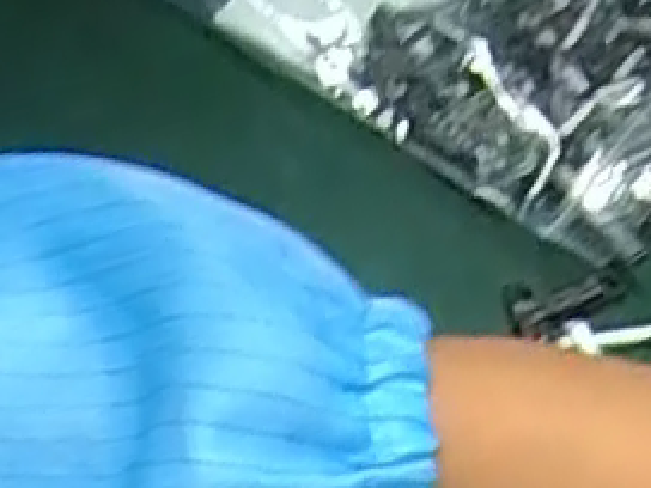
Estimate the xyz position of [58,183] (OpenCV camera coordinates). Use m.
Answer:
(-0.044, -0.010, 0.226)

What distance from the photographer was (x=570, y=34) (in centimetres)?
32.8

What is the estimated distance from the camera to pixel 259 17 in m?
0.332

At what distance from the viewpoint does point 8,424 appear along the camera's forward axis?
0.689ft

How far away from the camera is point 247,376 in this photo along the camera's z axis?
19.6cm

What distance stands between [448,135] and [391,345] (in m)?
0.110

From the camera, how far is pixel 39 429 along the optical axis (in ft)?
0.688

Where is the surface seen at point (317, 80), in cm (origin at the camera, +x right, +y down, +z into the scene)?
(-0.2, -3.8, 32.1)

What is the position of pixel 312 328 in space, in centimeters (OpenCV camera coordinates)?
(-0.2, 1.2, 20.2)

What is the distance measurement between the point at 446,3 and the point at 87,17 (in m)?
0.100

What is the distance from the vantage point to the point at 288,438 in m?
0.196

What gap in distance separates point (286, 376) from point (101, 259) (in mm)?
39

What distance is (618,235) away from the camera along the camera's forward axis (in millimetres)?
295

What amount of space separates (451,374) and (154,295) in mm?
46

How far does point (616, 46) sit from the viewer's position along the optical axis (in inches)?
13.09

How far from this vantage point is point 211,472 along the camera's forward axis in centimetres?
19.2

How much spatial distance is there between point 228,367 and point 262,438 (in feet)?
0.036
